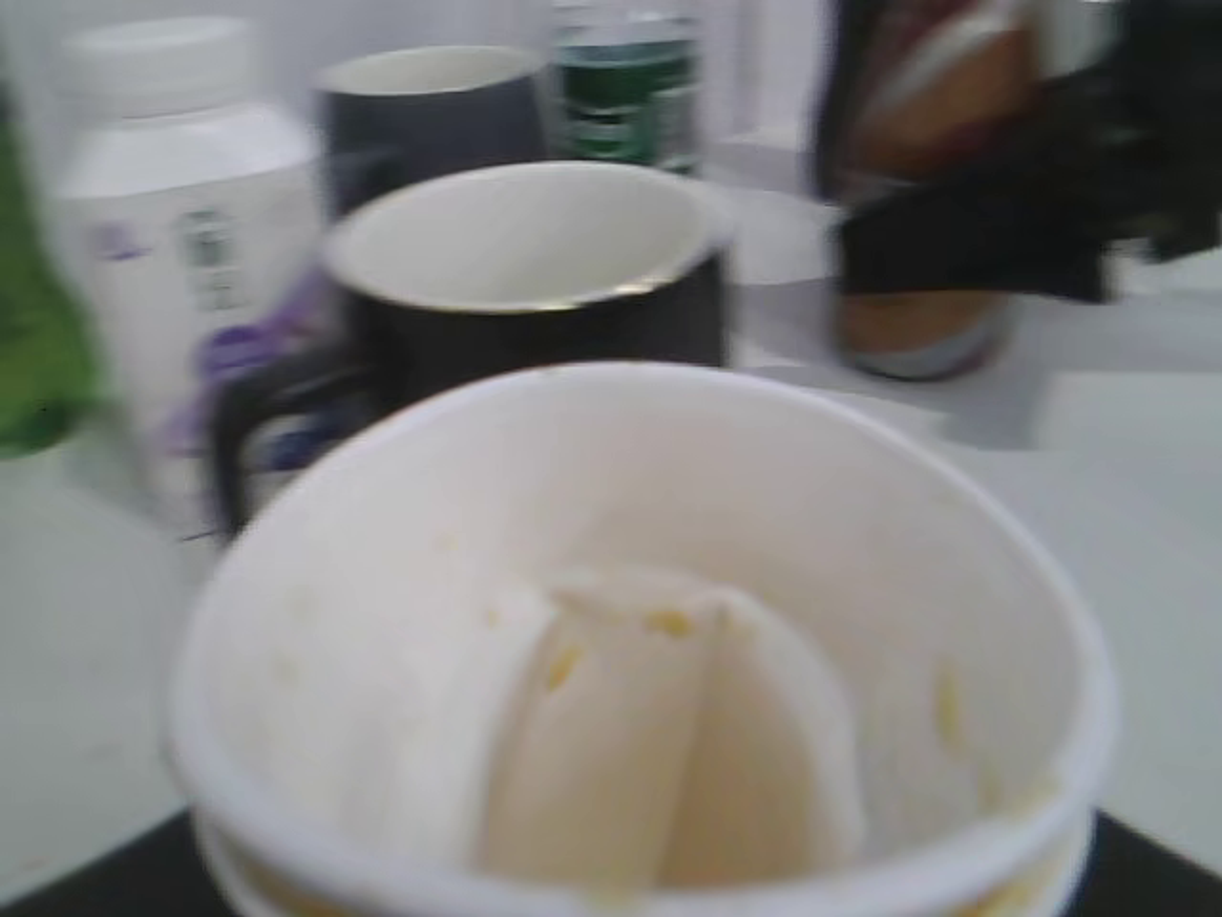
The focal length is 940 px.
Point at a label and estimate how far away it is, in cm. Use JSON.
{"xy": [631, 94], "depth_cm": 35.3}
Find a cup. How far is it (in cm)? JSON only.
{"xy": [426, 113], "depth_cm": 30.8}
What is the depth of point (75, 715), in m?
0.198
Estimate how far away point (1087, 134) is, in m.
0.226
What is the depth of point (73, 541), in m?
0.250
